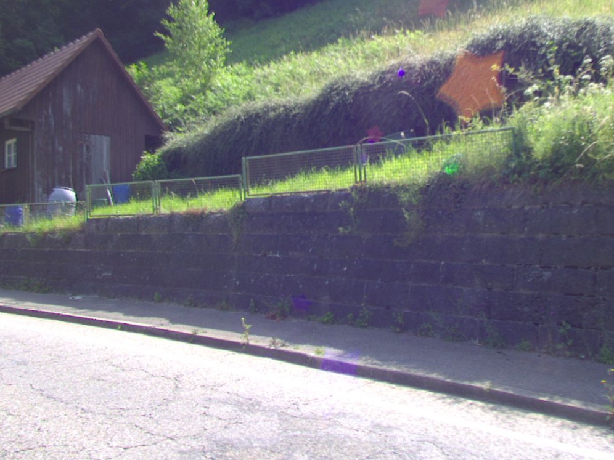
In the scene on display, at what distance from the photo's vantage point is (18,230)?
13883 mm

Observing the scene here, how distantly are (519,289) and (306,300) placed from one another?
10.1 ft

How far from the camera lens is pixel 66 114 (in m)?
16.4

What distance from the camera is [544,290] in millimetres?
6309

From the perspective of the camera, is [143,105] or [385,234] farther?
[143,105]

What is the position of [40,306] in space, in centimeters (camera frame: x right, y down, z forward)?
(-450, 126, 1066)

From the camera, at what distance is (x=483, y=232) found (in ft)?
22.6

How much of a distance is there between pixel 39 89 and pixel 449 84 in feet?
34.3

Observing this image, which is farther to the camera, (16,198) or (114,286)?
(16,198)

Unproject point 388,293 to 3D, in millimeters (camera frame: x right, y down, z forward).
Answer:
(1015, 758, 7558)

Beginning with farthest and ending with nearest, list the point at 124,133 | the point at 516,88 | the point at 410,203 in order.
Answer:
the point at 124,133, the point at 516,88, the point at 410,203

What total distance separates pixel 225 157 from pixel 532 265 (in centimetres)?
1030

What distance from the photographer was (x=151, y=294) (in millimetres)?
10519

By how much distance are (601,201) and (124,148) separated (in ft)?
46.6

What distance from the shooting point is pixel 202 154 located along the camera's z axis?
15973 mm

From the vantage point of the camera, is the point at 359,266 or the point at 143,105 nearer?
the point at 359,266

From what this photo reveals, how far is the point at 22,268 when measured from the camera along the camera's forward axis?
1295cm

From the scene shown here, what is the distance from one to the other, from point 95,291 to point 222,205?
10.4 feet

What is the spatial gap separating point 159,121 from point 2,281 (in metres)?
6.65

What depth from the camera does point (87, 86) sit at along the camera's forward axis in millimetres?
16845

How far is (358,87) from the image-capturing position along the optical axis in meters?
12.4

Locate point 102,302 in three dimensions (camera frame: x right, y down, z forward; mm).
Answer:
(-3544, 1219, 10920)

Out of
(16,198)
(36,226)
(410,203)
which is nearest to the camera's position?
(410,203)
